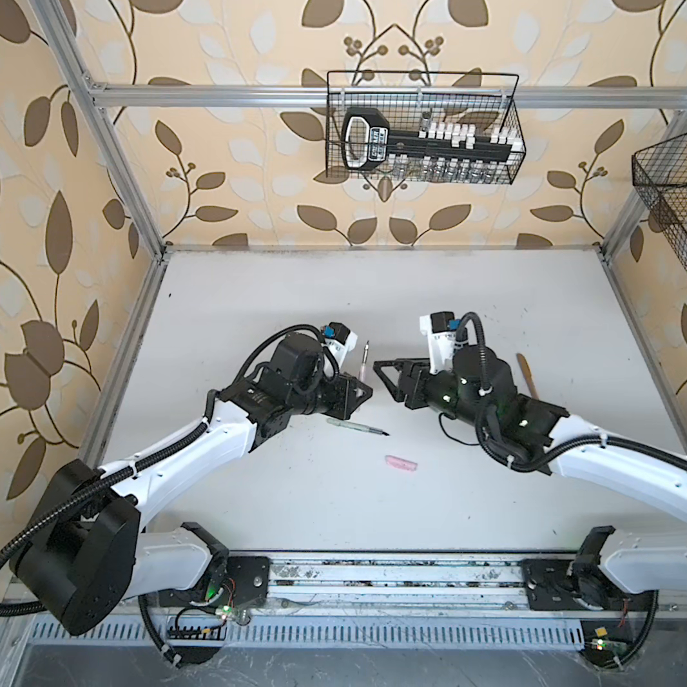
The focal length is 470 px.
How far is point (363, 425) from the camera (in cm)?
91.9
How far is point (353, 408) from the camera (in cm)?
77.0
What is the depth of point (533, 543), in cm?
80.1
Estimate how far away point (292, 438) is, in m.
0.91
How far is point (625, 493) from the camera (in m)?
0.51
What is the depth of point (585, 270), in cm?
119.6
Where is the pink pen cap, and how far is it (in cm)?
(396, 461), 87.6 cm
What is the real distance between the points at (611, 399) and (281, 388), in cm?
69.3
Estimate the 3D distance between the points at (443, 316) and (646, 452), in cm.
29.9
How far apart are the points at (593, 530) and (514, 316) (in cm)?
49.0
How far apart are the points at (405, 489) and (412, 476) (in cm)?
2.7
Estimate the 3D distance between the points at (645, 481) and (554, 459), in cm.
9.4
